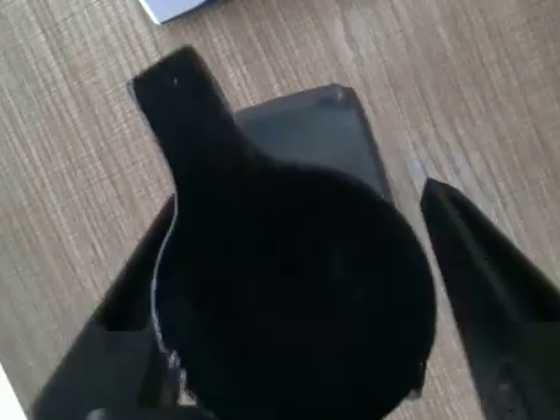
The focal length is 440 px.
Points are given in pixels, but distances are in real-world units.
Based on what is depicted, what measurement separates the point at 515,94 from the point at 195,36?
0.123 meters

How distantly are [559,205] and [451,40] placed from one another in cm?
7.3

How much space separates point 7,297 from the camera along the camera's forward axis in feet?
0.596

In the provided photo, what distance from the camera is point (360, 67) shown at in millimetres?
168

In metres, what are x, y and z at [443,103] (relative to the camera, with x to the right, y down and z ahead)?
(0.061, -0.040, 0.165)

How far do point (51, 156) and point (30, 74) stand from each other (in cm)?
3.5

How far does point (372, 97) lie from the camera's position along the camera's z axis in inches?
6.60

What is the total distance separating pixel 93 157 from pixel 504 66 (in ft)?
0.532

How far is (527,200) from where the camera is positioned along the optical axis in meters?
0.163

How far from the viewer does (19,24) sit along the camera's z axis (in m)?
0.179

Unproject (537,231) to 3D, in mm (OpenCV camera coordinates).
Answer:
(96, 8, 163)

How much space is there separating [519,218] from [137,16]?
0.546 ft

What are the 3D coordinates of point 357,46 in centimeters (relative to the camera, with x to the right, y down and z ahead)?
(3.0, -6.2, 16.8)

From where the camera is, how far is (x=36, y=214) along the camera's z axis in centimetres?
18.0

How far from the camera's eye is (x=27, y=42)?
17.9 centimetres

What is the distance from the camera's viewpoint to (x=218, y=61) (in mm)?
173

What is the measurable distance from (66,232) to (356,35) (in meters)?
0.139

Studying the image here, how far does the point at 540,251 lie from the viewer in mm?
164
